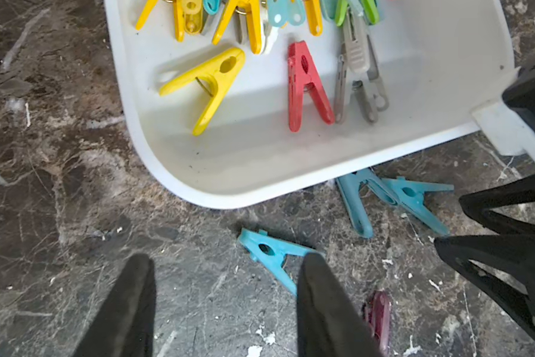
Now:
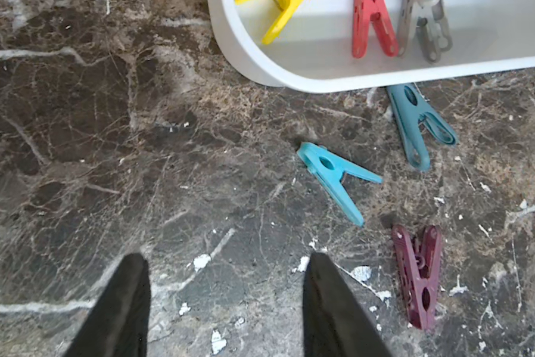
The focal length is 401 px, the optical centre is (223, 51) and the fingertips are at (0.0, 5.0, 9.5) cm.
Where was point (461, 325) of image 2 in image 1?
out of view
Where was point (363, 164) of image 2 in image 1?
[307, 239]
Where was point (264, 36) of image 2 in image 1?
[195, 125]
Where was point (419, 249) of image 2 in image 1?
[369, 317]
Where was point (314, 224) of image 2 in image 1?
[260, 310]
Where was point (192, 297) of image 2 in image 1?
out of view
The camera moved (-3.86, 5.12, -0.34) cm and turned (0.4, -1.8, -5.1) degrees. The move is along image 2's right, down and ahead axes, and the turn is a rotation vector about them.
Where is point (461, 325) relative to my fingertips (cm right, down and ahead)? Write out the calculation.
Same point in image 1: out of view, so can't triangulate
Depth by eye ≈ 25.7 cm
Right of the camera ≈ 15.3 cm
Down from the camera ≈ 16.5 cm
Offset = (right, down, depth) − fingertips = (15.3, 16.5, 25.7) − (0.0, 5.0, 9.5) = (15.3, 11.5, 16.2) cm
If I closed now, would that point be between the fingertips? no
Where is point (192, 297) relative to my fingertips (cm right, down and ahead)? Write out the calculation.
Same point in image 1: out of view, so can't triangulate
Depth by eye ≈ 21.5 cm
Right of the camera ≈ -1.7 cm
Down from the camera ≈ 12.4 cm
Offset = (right, down, depth) − fingertips = (-1.7, 12.4, 21.5) − (0.0, 5.0, 9.5) = (-1.7, 7.4, 12.0) cm
If I closed now, would that point be between the fingertips? no
